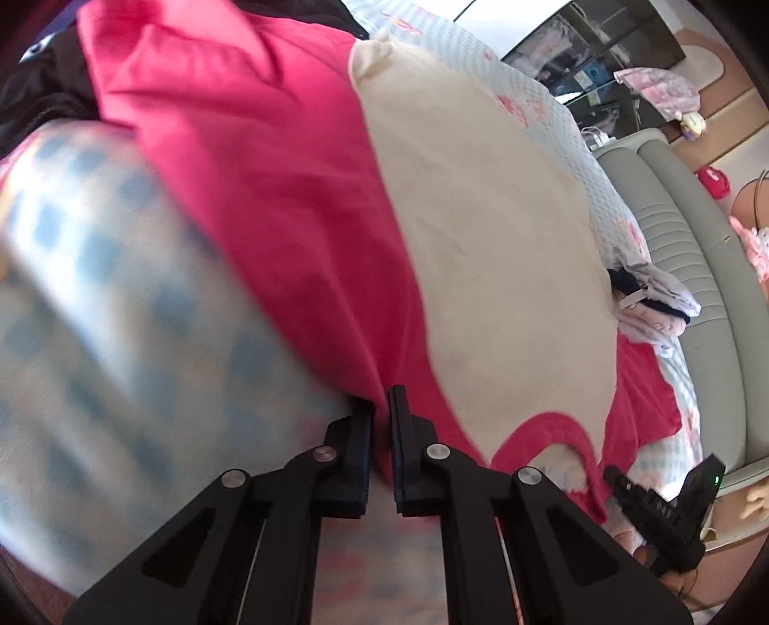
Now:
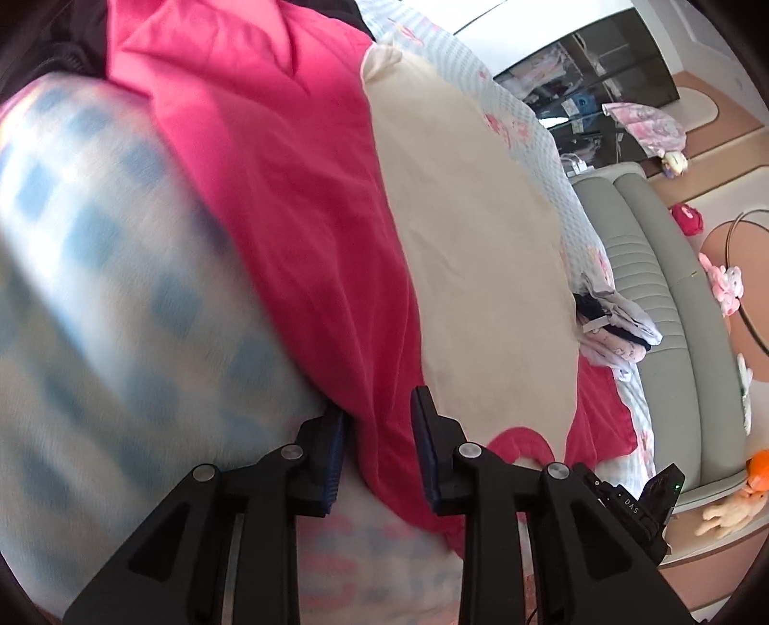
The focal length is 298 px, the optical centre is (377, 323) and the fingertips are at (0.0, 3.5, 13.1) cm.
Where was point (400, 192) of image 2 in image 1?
[401, 181]
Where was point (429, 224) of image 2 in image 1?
[436, 210]
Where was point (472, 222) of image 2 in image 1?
[490, 205]
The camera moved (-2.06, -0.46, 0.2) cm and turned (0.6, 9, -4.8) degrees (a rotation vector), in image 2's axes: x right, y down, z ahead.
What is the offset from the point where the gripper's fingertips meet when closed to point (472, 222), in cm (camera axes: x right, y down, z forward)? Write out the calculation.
Same point in image 1: (490, 205)
Lens distortion: too large to triangulate
Estimated depth ≈ 26.9 cm
Right of the camera ≈ 9.2 cm
Down from the camera ≈ -9.9 cm
From the fingertips = (right, down, depth) − fingertips = (9.2, -9.9, 26.9) − (0.0, 3.5, 13.1) = (9.2, -13.4, 13.8) cm
Between the fingers? no
